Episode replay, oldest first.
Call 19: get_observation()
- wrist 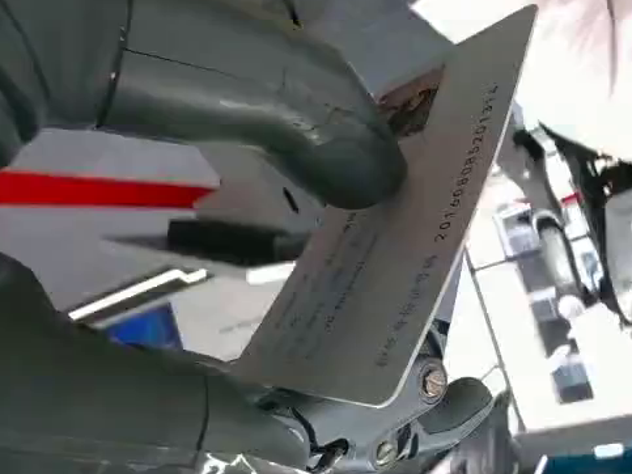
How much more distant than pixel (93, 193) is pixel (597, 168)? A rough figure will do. 88 cm
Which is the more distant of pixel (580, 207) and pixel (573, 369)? Pixel (573, 369)
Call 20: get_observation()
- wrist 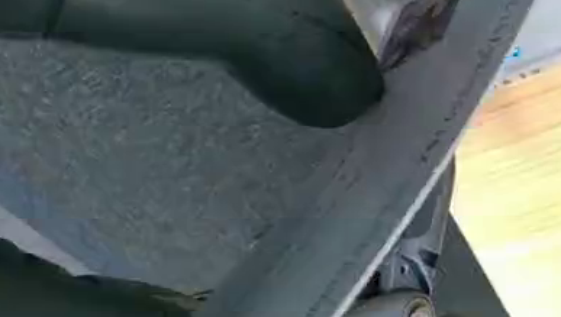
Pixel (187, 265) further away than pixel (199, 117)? Yes
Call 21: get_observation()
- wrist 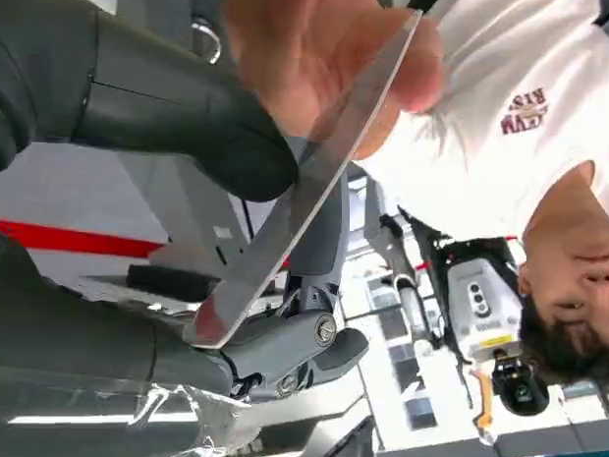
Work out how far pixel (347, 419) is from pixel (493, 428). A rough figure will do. 296 cm
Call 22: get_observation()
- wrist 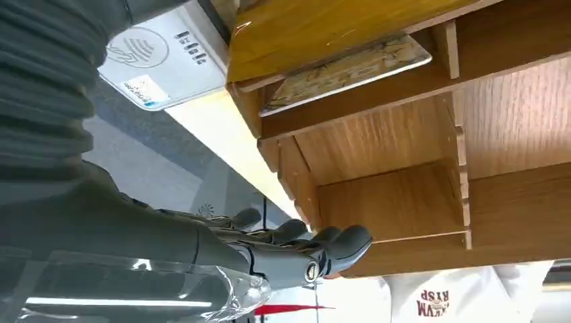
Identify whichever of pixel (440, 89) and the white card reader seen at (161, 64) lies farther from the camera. The white card reader seen at (161, 64)
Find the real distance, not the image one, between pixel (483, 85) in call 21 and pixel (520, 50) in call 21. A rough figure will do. 8 cm
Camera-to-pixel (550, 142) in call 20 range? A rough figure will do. 21 cm
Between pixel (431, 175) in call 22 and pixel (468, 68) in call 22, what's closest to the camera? Pixel (468, 68) in call 22
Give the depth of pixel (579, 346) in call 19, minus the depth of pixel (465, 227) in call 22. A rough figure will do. 380 cm
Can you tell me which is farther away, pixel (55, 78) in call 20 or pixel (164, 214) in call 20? Pixel (164, 214) in call 20
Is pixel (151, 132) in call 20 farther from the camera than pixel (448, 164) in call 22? Yes
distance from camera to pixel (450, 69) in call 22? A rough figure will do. 13 cm
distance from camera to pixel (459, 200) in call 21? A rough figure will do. 72 cm
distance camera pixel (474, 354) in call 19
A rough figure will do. 437 cm
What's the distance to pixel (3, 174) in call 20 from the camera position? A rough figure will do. 150 cm
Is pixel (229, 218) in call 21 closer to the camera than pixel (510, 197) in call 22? No
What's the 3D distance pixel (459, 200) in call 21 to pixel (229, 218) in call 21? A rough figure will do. 57 cm
